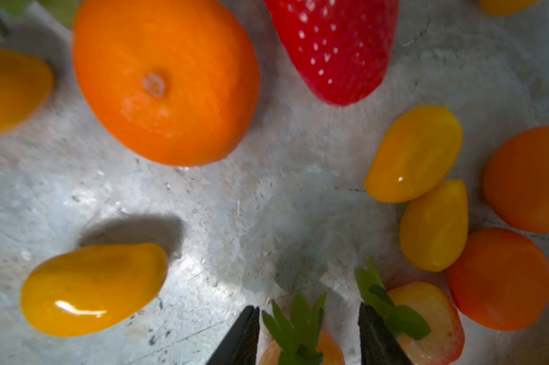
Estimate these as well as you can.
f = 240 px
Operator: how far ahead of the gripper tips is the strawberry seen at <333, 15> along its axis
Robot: 0.3 inches
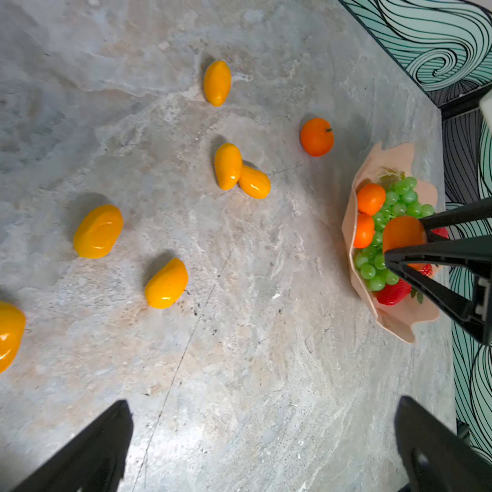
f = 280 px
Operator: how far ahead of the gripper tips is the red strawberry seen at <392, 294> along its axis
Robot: 9.5 inches
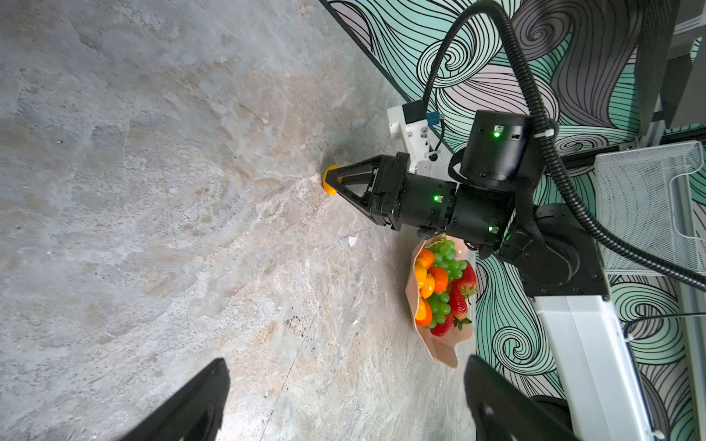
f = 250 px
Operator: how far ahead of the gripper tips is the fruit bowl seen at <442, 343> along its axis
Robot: 9.9 inches
